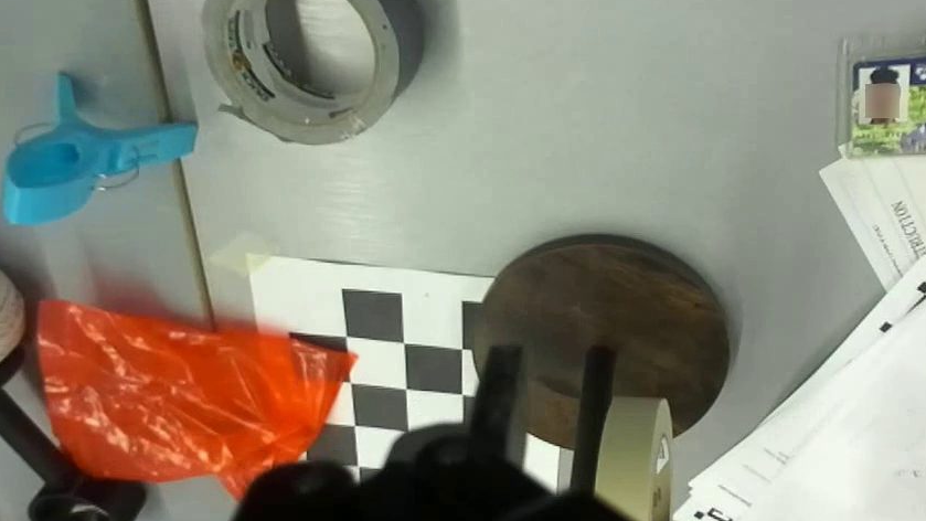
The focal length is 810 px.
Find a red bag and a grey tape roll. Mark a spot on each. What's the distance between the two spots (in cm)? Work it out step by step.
Red bag: pixel (180, 402), depth ~ 56.9 cm
Grey tape roll: pixel (308, 115), depth ~ 44.0 cm
Difference across the image ~ 22.2 cm
Depth difference = 56.9 - 44.0 = 12.9 cm
Distance = sqrt(difference across the image**2 + depth difference**2) = sqrt(22.2**2 + 12.9**2) = 25.7 cm
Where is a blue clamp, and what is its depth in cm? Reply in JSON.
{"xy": [77, 153], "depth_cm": 44.0}
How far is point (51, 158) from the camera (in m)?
0.428
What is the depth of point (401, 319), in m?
0.550
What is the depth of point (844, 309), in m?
0.513
